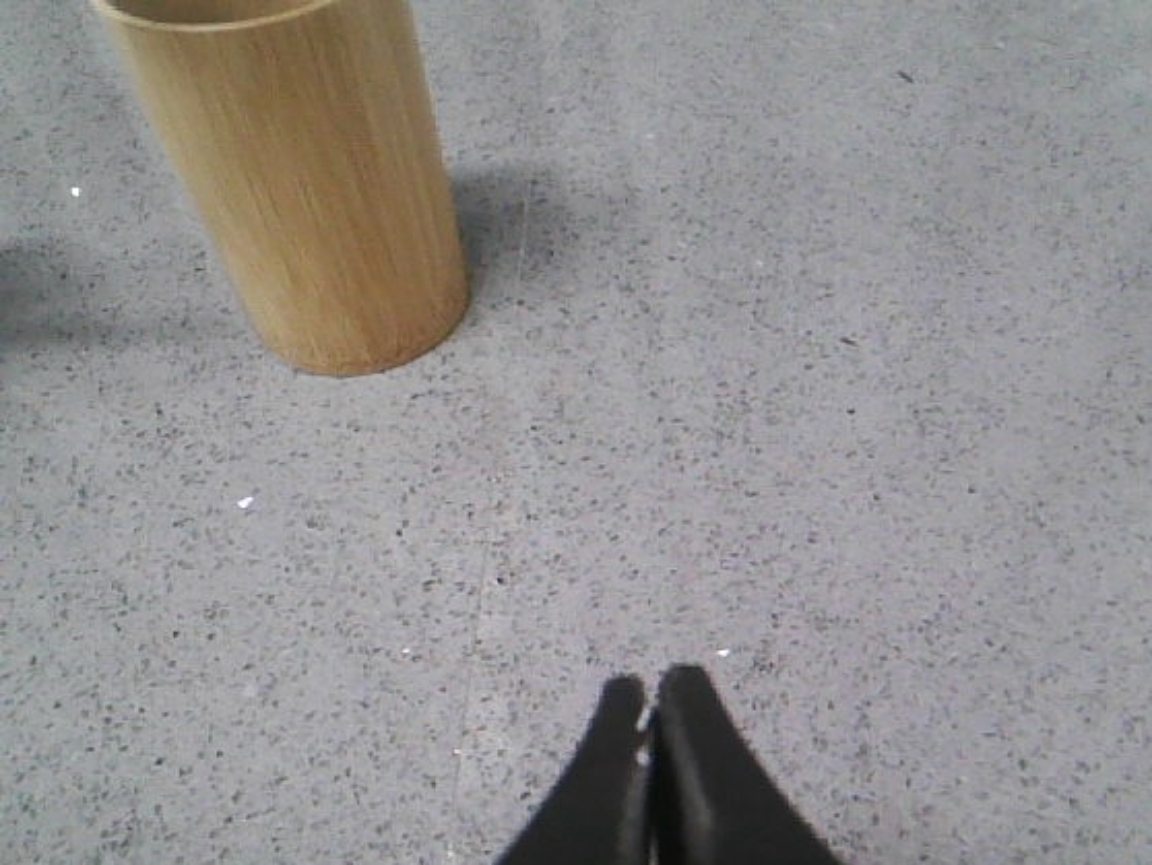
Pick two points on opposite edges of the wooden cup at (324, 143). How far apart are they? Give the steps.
True span ≈ 7.6 cm
Edges: (199, 205), (427, 93)
Span in pixels = sqrt((427 - 199)^2 + (205 - 93)^2) = 254 px
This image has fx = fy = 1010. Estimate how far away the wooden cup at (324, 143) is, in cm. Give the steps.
Depth = focal length * true span / span in pixels = 1010 * 7.6 / 254 = 30.2 cm
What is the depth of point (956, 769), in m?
0.27
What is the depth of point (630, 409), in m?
0.35
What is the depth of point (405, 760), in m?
0.27
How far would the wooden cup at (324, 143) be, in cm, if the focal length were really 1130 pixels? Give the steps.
Depth = focal length * true span / span in pixels = 1130 * 7.6 / 254 = 33.8 cm
